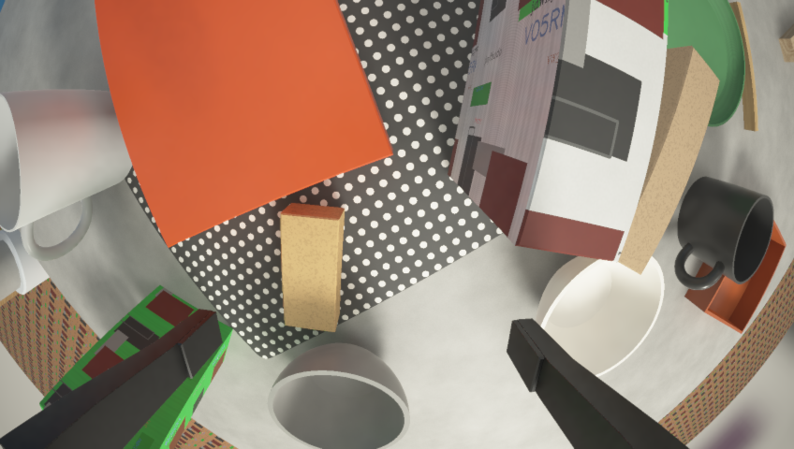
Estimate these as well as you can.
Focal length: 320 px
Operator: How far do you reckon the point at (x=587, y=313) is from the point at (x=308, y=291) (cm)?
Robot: 21.3
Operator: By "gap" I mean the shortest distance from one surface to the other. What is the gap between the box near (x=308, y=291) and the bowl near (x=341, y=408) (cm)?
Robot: 1.2
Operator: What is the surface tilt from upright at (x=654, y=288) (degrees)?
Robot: 14
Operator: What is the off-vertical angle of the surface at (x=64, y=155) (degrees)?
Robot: 1
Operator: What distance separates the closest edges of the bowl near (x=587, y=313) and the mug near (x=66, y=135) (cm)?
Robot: 29.8
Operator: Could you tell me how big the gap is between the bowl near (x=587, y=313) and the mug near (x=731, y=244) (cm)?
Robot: 3.4
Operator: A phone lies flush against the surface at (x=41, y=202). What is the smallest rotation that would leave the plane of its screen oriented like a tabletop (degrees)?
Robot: 89
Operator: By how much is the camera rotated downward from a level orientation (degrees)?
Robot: 71
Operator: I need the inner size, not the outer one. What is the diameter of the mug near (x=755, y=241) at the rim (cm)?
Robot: 7.1
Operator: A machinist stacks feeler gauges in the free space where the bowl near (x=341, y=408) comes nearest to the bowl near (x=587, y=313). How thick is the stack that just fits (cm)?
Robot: 9.0
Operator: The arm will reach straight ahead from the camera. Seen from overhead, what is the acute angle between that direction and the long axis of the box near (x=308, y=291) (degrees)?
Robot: 9
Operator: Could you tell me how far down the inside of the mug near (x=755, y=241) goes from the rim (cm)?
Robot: 6.2
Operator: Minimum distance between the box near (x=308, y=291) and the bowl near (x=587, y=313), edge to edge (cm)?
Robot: 12.7
